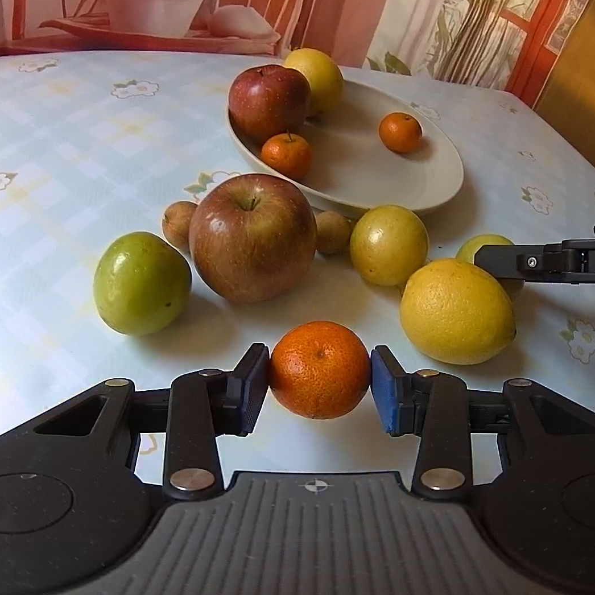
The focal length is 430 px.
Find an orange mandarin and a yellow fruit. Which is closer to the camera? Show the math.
Orange mandarin: pixel (319, 369), depth ≈ 13.9 cm
Yellow fruit: pixel (388, 244), depth ≈ 23.0 cm
Compare the depths: 13.9 < 23.0
Answer: orange mandarin
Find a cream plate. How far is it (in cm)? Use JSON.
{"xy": [416, 187], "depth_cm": 33.4}
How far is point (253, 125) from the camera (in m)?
0.29
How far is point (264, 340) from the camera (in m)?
0.21
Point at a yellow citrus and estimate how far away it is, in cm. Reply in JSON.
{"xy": [319, 76], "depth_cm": 33.3}
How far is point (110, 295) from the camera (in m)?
0.17
